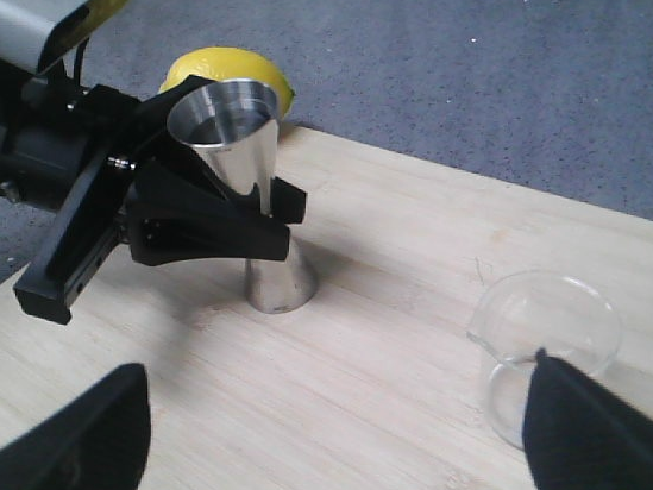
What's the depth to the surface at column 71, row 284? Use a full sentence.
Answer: In camera coordinates, the surface at column 71, row 284 has a depth of 238 millimetres.
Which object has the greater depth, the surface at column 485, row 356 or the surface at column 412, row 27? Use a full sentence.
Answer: From the camera's viewpoint, the farther of the surface at column 485, row 356 and the surface at column 412, row 27 is the surface at column 412, row 27.
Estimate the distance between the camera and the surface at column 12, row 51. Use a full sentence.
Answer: The estimated depth of the surface at column 12, row 51 from the camera is 223 millimetres.
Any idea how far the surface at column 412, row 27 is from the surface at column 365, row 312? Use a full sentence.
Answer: As the crow flies, the surface at column 412, row 27 to the surface at column 365, row 312 is 357 millimetres.
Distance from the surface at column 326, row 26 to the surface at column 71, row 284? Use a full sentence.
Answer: The distance separating the surface at column 71, row 284 and the surface at column 326, row 26 is roughly 434 millimetres.
